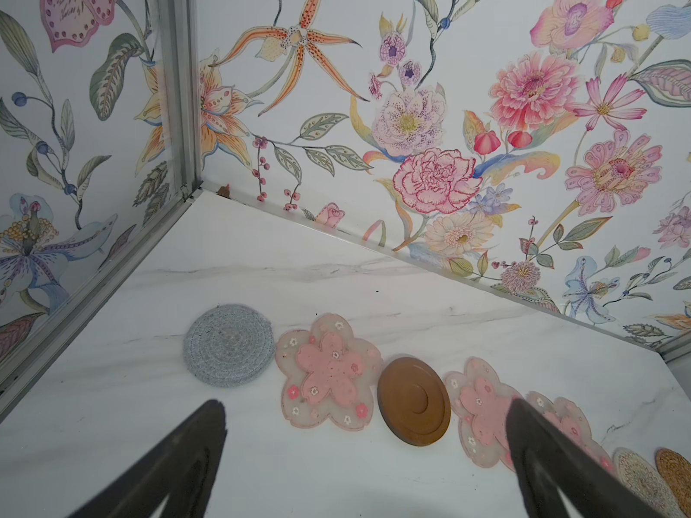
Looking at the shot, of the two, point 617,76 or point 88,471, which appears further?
point 617,76

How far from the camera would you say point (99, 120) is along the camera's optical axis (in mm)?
371

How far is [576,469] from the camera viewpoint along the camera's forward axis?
0.064 m

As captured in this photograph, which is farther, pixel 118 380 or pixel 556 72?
pixel 556 72

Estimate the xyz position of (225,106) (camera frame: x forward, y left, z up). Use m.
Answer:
(0.500, 0.199, 0.240)

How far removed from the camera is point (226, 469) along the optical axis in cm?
31.1

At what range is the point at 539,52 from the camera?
0.383 meters

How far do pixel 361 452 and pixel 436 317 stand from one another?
25.8 centimetres

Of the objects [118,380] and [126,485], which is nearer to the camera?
[126,485]

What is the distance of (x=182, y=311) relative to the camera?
0.402 meters

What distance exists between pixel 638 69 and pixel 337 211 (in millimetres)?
510

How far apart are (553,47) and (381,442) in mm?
547

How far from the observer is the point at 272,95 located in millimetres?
478

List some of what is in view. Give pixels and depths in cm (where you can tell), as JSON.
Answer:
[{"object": "aluminium corner post", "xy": [179, 112], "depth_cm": 48.8}, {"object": "brown disc coaster", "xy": [414, 407], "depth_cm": 40.1}, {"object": "translucent pink flower-shaped coaster", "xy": [331, 372], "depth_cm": 40.5}, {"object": "grey coiled-rope round coaster", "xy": [229, 345]}]

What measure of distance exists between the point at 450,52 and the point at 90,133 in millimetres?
477

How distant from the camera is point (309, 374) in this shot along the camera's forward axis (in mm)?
396

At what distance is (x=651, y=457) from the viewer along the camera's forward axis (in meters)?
0.471

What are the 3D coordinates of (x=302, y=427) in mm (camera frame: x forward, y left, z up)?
(353, 49, -186)
